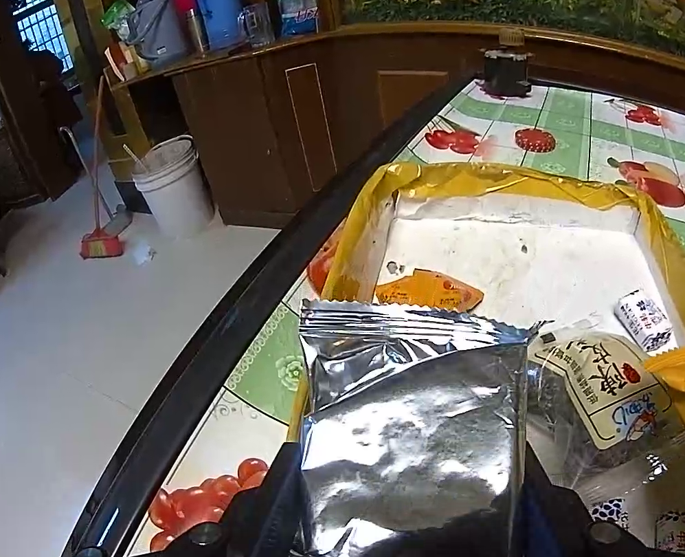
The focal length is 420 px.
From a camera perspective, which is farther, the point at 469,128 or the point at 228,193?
the point at 228,193

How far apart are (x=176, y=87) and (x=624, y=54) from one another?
1.445m

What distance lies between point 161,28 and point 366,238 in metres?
1.537

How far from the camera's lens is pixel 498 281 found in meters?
0.235

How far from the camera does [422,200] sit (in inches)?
10.68

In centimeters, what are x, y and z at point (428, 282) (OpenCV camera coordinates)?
(4.4, 0.2, 21.7)

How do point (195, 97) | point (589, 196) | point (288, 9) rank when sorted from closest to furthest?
point (589, 196), point (288, 9), point (195, 97)

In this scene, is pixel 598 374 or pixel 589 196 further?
pixel 589 196

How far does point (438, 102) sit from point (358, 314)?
16.17 inches

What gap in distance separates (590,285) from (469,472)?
18.2cm

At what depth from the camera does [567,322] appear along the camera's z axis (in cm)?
20.4

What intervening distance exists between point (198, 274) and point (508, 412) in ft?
5.273

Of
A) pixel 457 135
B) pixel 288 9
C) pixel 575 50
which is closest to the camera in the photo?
pixel 457 135

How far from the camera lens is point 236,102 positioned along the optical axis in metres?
1.334

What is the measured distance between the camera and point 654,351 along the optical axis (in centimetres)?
17.7

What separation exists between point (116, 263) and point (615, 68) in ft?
6.770

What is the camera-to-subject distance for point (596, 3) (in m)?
0.841

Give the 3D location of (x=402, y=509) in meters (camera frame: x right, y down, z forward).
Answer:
(0.013, 0.053, 0.087)

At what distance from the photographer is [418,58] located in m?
1.135

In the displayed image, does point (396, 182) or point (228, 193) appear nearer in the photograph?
point (396, 182)

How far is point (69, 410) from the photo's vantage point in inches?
47.90

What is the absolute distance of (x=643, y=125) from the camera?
39.0 cm

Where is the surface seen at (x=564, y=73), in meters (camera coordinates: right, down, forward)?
(0.578, -0.595, 0.960)
